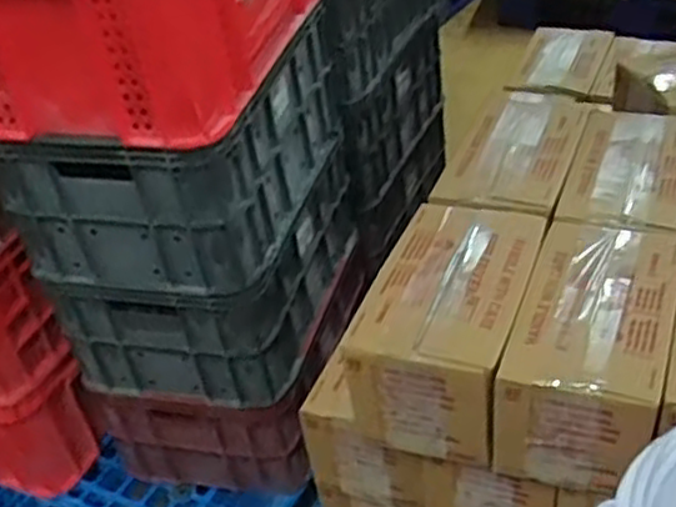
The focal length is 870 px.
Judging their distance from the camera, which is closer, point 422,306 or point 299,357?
point 422,306

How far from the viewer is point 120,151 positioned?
108.4cm

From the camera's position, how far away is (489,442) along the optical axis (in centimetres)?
92.2

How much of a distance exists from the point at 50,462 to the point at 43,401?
0.13m

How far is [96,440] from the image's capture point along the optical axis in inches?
61.60

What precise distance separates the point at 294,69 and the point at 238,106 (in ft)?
0.74

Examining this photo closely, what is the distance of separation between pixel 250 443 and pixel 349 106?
0.61 metres

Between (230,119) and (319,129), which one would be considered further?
(319,129)

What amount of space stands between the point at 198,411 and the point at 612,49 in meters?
1.16

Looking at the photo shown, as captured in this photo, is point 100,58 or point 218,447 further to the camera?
point 218,447

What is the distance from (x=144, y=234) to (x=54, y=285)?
19.6cm

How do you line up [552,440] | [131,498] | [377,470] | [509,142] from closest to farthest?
[552,440] → [377,470] → [509,142] → [131,498]

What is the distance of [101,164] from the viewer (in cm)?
110.2

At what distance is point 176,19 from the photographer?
0.96m

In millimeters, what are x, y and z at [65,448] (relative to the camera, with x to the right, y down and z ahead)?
(-460, 332, 1517)

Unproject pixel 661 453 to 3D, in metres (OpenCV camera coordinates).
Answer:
(0.156, 0.097, 0.404)

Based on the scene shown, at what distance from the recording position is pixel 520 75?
69.34 inches

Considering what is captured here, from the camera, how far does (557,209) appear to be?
107.2cm

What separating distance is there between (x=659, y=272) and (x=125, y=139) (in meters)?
0.65

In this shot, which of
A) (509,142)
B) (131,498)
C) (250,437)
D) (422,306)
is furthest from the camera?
(131,498)

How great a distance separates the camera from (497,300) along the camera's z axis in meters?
0.95

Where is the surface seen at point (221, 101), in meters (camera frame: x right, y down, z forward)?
(-0.139, -0.184, 1.069)

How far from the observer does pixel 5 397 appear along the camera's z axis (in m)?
1.41
